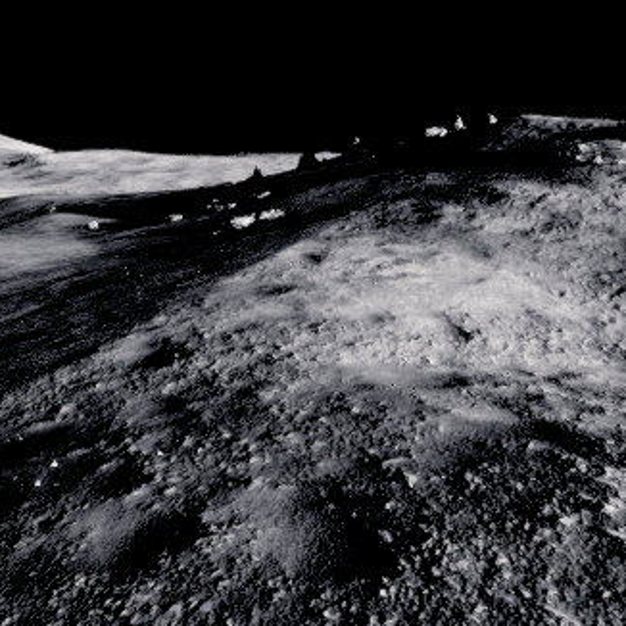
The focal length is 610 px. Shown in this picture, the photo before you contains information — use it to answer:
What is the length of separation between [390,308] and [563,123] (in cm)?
2952

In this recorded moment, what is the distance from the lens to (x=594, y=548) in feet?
10.4

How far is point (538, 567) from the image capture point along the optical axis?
302 cm

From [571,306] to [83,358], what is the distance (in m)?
8.43

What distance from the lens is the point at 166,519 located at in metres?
3.48

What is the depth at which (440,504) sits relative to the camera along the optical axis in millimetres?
3617

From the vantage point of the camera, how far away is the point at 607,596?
2815mm

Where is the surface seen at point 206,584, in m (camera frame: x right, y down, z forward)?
(-0.51, 1.26, 2.87)

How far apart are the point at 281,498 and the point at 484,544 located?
115 cm

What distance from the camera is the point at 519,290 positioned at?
11.6 meters

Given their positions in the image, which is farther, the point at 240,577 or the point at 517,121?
the point at 517,121

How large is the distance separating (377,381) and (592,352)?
4485 millimetres

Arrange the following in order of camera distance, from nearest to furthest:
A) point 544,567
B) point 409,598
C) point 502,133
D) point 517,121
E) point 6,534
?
1. point 409,598
2. point 544,567
3. point 6,534
4. point 502,133
5. point 517,121

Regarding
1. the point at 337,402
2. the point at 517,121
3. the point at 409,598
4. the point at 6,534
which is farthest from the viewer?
the point at 517,121

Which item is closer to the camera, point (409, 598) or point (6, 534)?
point (409, 598)

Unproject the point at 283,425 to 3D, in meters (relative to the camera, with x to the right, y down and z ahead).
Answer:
(-0.26, 0.88, 4.91)

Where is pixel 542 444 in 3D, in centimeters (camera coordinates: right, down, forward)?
(153, 89, 445)

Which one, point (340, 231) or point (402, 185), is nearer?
point (340, 231)

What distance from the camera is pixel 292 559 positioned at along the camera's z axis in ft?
10.1

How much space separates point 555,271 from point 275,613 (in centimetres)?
1173

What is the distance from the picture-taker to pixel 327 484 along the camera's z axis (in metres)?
3.87

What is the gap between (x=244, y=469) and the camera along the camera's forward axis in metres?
4.11

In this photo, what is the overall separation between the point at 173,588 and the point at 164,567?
0.62 feet
